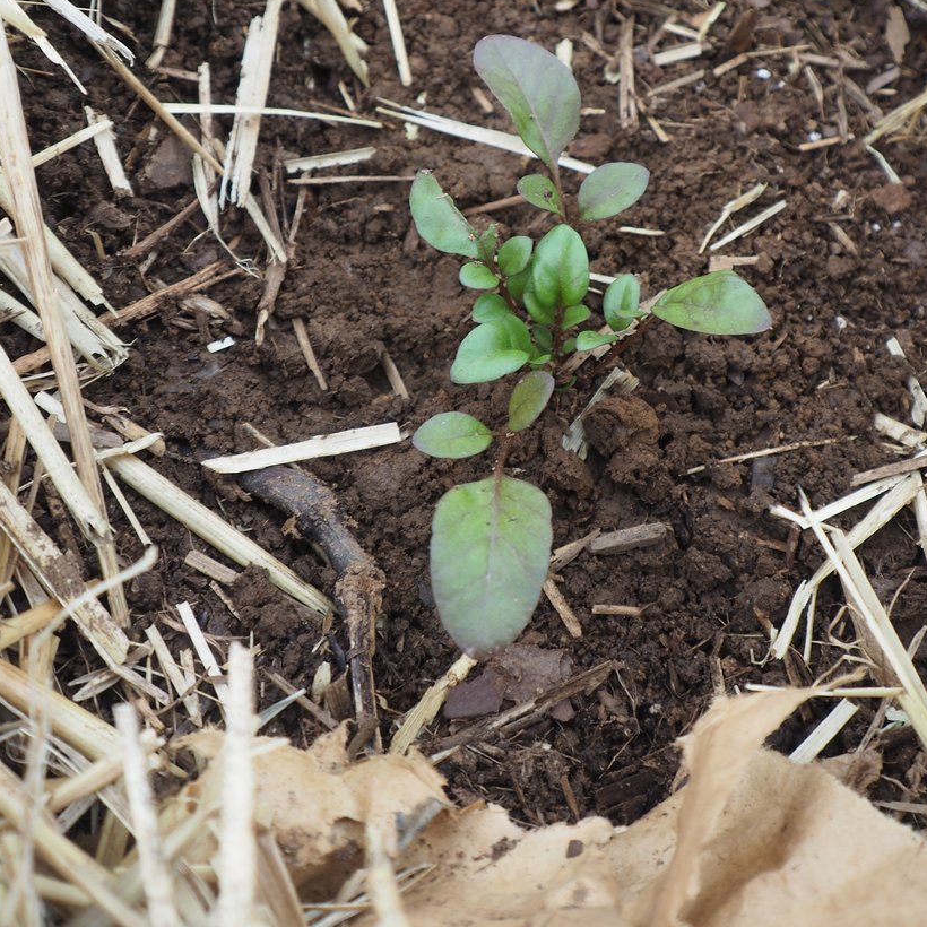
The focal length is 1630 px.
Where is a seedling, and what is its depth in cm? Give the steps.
Pixel: (531, 340)
Edges: (482, 652), (568, 69)
Apparent size = √((568 − 482)² + (652 − 69)²) = 589 px
True size ≈ 9.9 cm
Distance from the camera = focal length × true size ÷ apparent size = 1630 × 9.9 ÷ 589 = 27.4 cm
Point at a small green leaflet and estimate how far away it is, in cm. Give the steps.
Pixel: (490, 560)
Edges: (475, 656), (502, 475)
Apparent size = √((502 − 475)² + (656 − 475)²) = 183 px
True size ≈ 2.8 cm
Distance from the camera = focal length × true size ÷ apparent size = 1630 × 2.8 ÷ 183 = 24.9 cm
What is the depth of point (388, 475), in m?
0.280
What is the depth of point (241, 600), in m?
0.263
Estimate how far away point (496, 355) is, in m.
0.267
